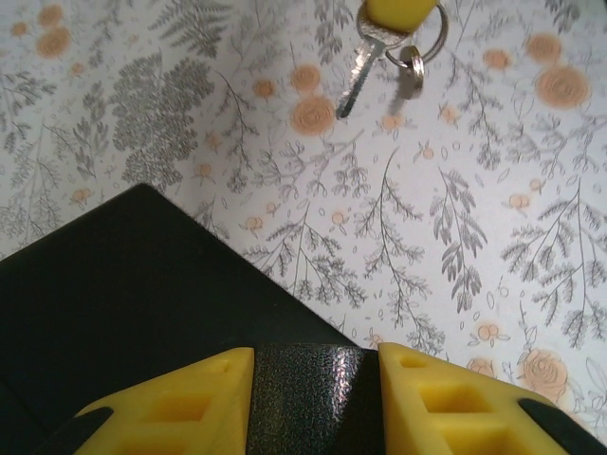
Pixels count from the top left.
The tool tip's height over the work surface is eighteen centimetres.
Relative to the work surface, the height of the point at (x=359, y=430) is eighteen centimetres.
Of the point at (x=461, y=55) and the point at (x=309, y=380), the point at (x=461, y=55) is lower.
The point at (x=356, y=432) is eighteen centimetres above the work surface.
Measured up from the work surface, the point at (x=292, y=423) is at nineteen centimetres.
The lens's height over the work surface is twenty-seven centimetres.
